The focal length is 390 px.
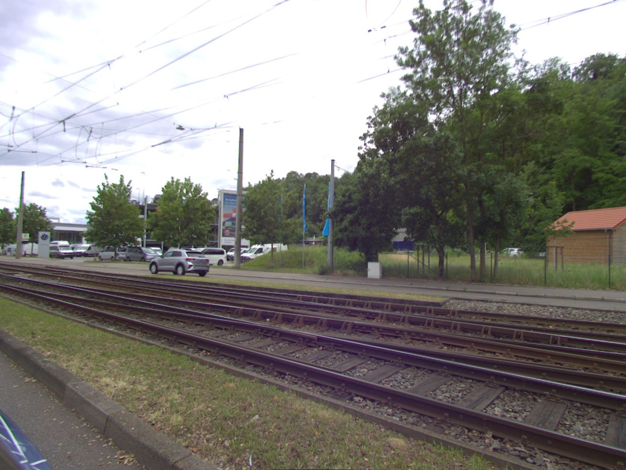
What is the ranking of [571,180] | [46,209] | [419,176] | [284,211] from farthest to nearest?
1. [46,209]
2. [571,180]
3. [284,211]
4. [419,176]

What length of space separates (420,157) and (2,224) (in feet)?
250

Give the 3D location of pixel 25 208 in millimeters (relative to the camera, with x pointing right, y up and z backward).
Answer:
(-43198, 3907, -59031)

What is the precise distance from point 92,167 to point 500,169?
20537mm

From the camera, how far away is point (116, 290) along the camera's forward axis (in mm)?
15079

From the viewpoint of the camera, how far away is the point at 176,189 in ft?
125

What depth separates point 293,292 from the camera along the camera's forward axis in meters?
14.0

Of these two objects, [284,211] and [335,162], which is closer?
[335,162]

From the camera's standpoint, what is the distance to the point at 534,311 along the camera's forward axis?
33.4 ft

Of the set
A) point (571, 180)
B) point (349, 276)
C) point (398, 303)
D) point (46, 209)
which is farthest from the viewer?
point (46, 209)

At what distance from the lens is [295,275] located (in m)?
27.3

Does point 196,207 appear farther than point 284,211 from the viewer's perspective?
Yes

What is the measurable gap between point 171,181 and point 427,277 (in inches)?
1068

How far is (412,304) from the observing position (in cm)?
1162

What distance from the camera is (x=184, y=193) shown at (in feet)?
128

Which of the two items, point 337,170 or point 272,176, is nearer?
point 337,170

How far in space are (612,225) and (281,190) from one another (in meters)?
24.8

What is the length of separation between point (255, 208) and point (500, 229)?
17.3 metres

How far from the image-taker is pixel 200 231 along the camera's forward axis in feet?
121

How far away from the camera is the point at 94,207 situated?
43.1m

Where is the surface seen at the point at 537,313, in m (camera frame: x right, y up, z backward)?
(5.84, -1.97, -10.09)

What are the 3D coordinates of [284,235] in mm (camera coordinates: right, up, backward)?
(-2169, -48, -29792)

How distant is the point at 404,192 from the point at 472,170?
3327mm
